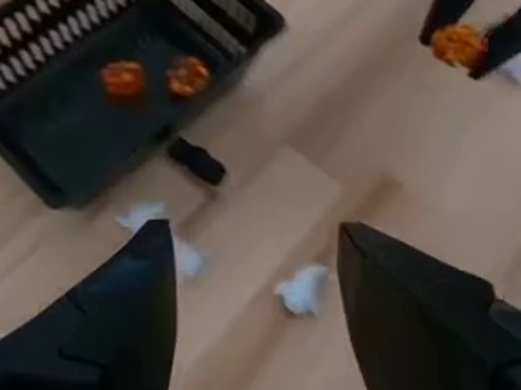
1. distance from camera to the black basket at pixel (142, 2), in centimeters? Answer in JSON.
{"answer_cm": 37.5}
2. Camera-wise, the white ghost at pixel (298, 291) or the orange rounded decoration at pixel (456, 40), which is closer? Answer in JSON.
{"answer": "orange rounded decoration"}
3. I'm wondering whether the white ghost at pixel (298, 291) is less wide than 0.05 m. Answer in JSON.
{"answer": true}
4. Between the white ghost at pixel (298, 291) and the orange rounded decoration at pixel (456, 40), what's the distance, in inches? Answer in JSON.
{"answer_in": 5.5}
